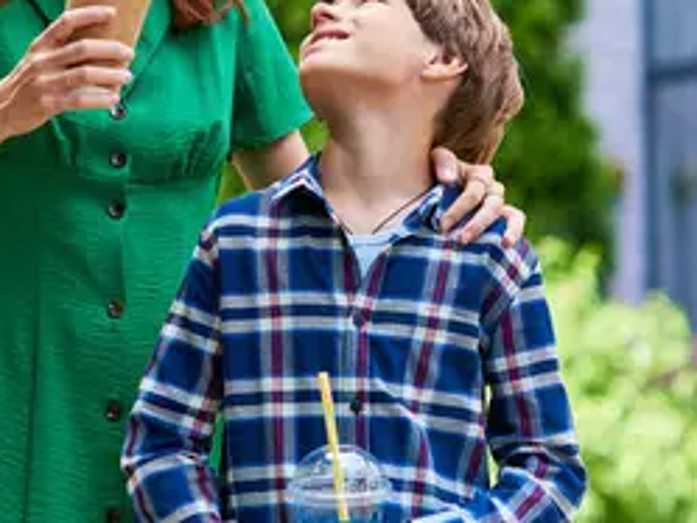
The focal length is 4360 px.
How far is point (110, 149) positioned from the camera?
4691mm

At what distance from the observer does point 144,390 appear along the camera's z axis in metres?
4.44

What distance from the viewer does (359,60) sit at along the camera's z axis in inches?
178

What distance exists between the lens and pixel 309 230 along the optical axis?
4.46 metres

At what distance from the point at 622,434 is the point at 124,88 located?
23.1ft

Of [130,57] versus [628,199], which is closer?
[130,57]

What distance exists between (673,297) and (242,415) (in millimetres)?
14111

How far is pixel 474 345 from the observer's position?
4404 mm

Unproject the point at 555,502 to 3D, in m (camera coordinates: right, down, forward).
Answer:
(0.21, 0.24, 4.34)

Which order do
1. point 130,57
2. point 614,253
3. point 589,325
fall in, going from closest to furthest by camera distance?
1. point 130,57
2. point 589,325
3. point 614,253

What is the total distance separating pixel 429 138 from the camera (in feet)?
15.1

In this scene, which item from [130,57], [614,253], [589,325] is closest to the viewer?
[130,57]

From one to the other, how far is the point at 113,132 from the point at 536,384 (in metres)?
0.58

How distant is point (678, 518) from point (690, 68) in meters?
6.55

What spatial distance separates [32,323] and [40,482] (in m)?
0.17

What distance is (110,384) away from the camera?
4.67m

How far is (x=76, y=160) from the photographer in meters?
4.67

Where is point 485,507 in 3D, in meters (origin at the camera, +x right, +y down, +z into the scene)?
(0.13, 0.24, 4.30)

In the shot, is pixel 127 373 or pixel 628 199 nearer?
pixel 127 373

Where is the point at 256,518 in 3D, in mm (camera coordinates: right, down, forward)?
(-92, 257, 4354)

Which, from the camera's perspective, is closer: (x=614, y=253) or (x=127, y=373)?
(x=127, y=373)

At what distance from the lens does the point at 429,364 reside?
4.38 m

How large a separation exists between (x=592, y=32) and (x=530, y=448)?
14.0 m
